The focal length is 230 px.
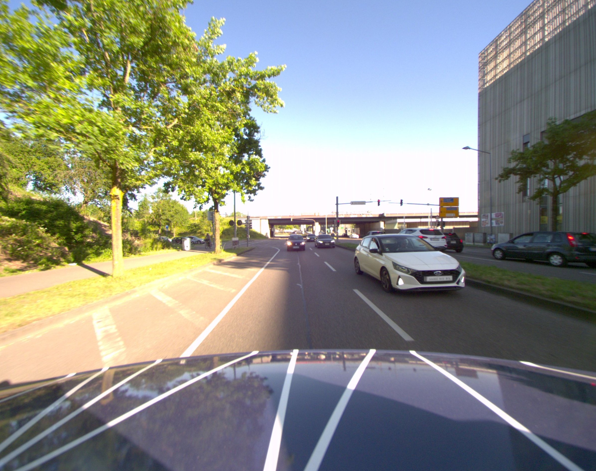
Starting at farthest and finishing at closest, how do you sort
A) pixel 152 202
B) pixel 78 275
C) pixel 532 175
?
pixel 152 202 → pixel 532 175 → pixel 78 275

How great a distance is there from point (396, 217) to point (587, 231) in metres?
49.9

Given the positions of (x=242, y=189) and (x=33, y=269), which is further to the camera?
(x=242, y=189)

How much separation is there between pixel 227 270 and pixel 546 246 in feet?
45.0

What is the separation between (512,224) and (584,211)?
7.06 m

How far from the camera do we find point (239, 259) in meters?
15.9

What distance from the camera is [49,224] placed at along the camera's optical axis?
41.0 ft

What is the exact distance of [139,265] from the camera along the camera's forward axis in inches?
469

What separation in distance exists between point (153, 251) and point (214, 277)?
13.2 metres

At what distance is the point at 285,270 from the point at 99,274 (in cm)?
773

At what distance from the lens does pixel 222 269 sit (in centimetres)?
1133

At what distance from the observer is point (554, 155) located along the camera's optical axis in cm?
1651

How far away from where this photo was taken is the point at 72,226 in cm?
1318

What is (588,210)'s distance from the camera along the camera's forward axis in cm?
2109

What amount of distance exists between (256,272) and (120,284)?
4.87 metres

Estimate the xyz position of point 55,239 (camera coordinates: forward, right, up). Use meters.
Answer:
(12.46, -13.40, -0.23)

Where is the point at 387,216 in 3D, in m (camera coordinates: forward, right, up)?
(68.83, 27.08, 5.87)

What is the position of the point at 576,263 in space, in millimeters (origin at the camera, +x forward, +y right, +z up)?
(8567, 10400, -1048)

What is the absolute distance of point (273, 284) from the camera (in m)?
7.62

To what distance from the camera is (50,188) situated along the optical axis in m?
20.8

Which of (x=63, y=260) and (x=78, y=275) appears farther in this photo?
(x=63, y=260)

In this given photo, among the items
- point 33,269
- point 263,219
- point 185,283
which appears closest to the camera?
point 185,283

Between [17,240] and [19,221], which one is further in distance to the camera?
[19,221]
